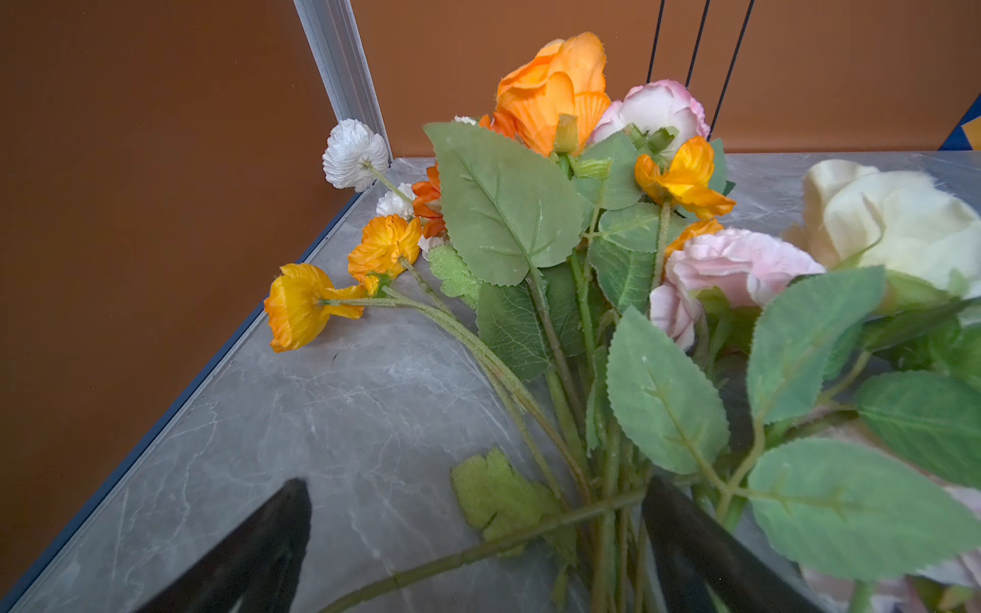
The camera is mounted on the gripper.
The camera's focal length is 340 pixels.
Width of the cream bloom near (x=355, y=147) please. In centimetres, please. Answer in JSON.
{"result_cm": 5.6}

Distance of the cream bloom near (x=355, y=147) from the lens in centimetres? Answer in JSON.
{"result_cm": 28.9}

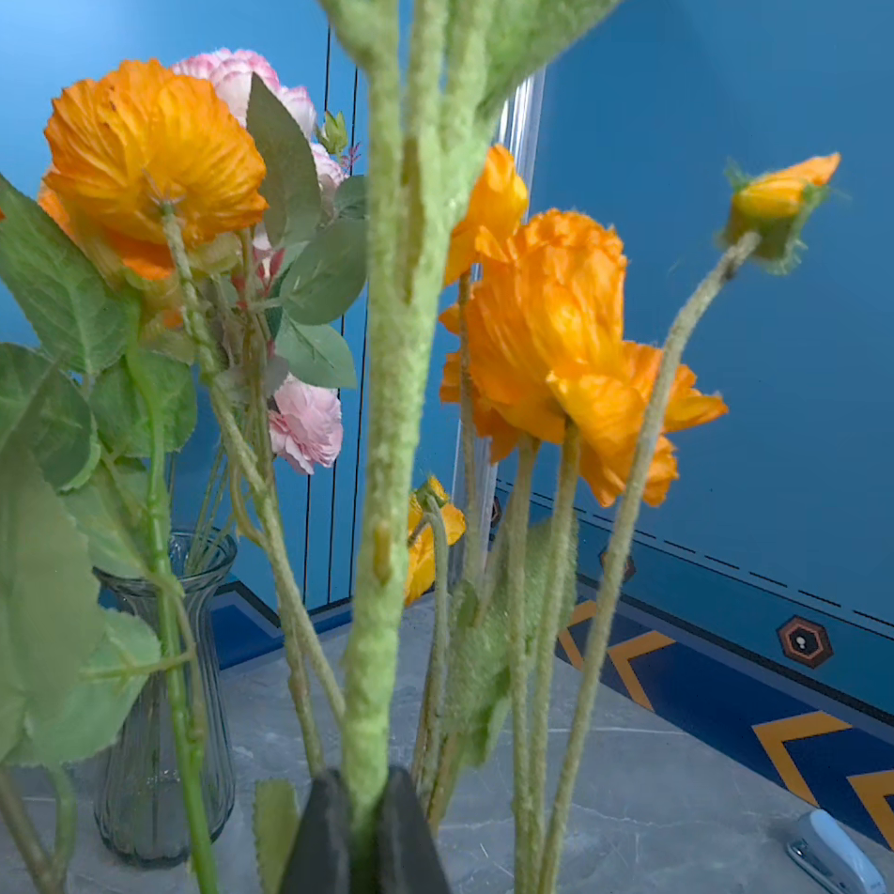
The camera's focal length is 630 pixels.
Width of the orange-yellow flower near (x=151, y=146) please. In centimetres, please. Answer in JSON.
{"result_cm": 5.6}

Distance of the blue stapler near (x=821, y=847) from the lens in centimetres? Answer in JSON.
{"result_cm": 48.6}

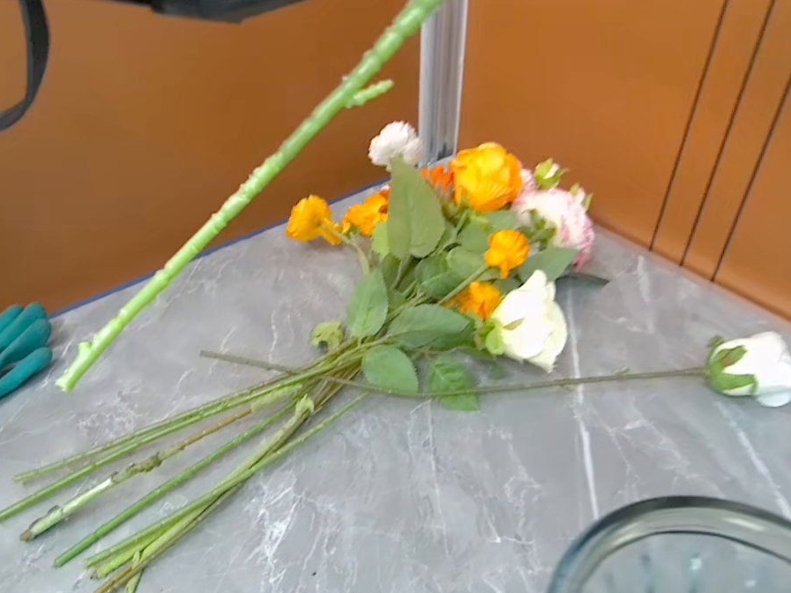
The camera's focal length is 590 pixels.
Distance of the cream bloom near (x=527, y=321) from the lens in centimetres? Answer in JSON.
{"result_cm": 48.8}

